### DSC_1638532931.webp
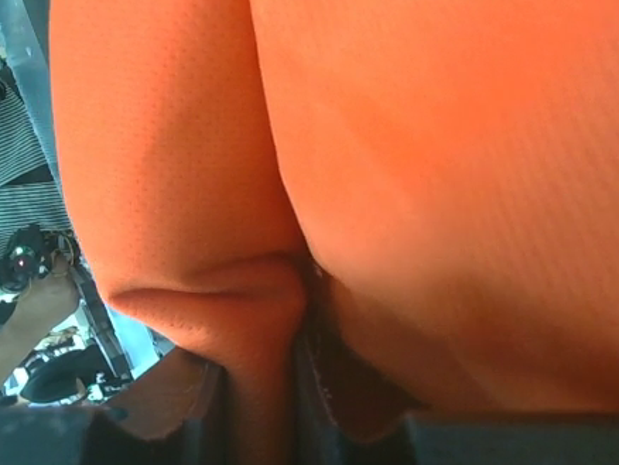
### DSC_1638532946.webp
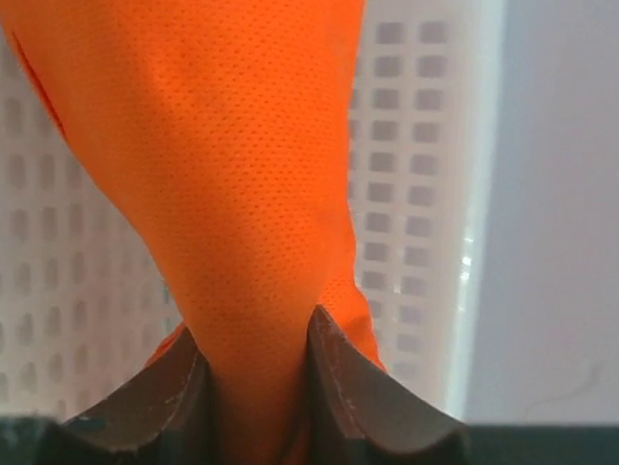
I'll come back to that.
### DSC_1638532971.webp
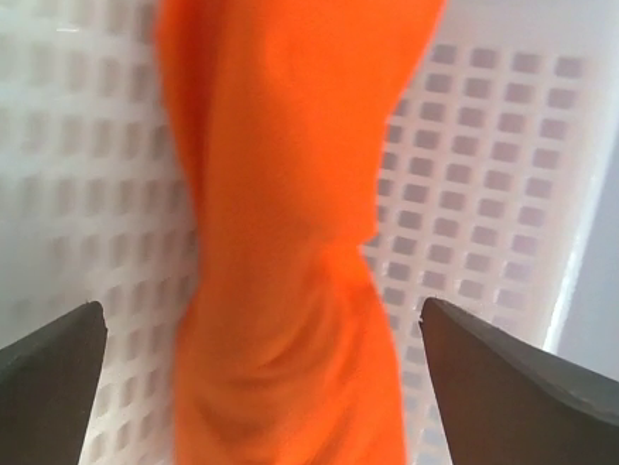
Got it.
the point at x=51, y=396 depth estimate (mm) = 105
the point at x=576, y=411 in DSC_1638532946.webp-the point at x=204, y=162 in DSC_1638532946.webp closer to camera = point at x=204, y=162 in DSC_1638532946.webp
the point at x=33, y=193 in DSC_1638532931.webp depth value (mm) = 1001
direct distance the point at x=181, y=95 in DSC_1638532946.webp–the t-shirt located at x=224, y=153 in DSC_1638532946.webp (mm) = 11
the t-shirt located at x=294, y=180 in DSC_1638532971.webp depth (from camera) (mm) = 138
